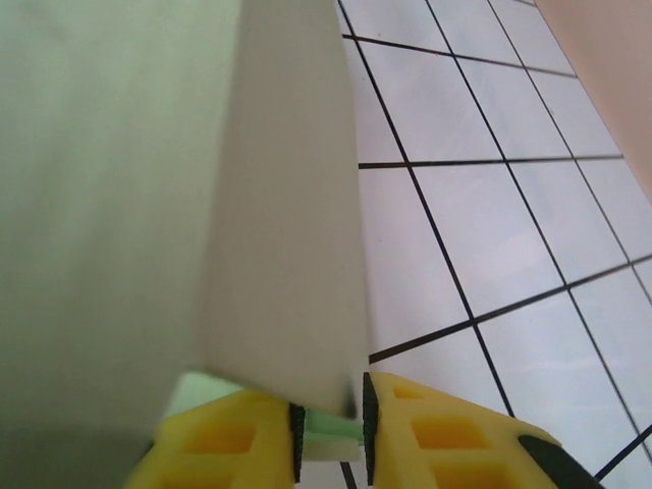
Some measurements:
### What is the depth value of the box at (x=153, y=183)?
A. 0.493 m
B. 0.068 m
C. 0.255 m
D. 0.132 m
D. 0.132 m

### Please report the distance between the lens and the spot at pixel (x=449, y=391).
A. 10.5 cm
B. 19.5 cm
B. 19.5 cm

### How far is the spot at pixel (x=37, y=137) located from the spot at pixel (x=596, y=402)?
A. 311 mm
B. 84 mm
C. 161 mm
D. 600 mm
A. 311 mm

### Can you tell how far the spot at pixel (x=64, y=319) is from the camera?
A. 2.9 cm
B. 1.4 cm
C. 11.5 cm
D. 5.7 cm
C. 11.5 cm

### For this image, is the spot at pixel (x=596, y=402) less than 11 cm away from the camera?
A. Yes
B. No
B. No

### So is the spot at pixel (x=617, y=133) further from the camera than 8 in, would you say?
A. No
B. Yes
B. Yes

